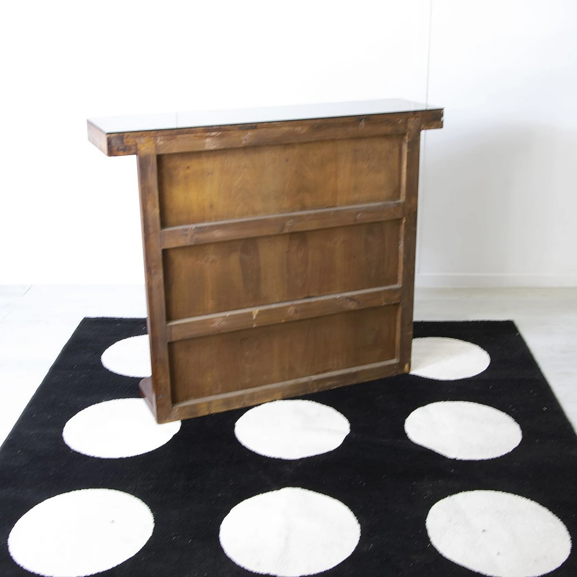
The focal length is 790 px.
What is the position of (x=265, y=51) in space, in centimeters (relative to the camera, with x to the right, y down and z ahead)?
(-10, -106, 353)

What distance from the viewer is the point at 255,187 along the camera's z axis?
254 centimetres

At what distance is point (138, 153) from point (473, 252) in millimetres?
2024

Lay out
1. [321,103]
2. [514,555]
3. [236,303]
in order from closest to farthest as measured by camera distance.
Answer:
[514,555] → [236,303] → [321,103]

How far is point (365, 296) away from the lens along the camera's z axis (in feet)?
9.21

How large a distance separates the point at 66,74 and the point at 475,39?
1.83 metres

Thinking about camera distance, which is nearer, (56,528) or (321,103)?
(56,528)

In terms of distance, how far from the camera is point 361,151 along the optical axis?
2641 mm

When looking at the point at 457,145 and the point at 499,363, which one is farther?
the point at 457,145

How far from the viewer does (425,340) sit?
3.26 meters

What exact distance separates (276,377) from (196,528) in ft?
2.60

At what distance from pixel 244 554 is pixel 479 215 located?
2.27 m

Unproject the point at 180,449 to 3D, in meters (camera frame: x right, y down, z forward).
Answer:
(-0.34, 0.51, 2.49)

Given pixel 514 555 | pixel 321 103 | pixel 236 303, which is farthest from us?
pixel 321 103

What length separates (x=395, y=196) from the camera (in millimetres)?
2762

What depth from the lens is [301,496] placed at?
2.25 metres

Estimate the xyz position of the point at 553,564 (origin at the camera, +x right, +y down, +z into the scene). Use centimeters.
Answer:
(66, 69, 198)

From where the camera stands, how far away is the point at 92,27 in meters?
3.50

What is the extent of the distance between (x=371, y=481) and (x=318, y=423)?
1.23 ft

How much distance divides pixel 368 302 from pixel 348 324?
0.11 metres

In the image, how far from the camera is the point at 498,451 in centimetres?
246

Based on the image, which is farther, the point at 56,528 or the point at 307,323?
the point at 307,323

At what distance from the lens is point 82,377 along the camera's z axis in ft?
9.72
